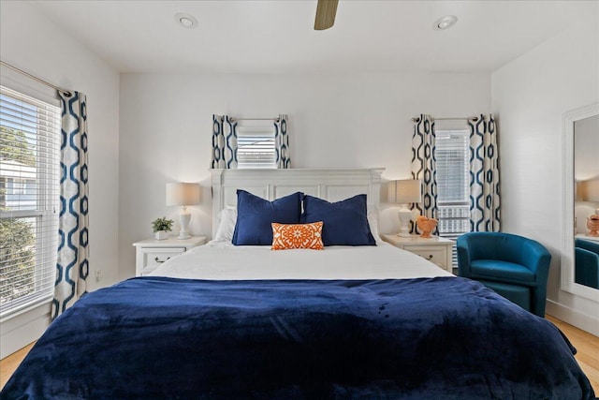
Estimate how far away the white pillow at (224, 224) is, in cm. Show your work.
Endpoints: (230, 206), (221, 242)
Real span ≈ 37.0 cm
Span in pixels = √((230 - 221)² + (242 - 206)²) = 37 px
Focal length ≈ 280 px
Distance = focal length · real span / span in pixels = 280 · 37.0 / 37 = 280.0 cm
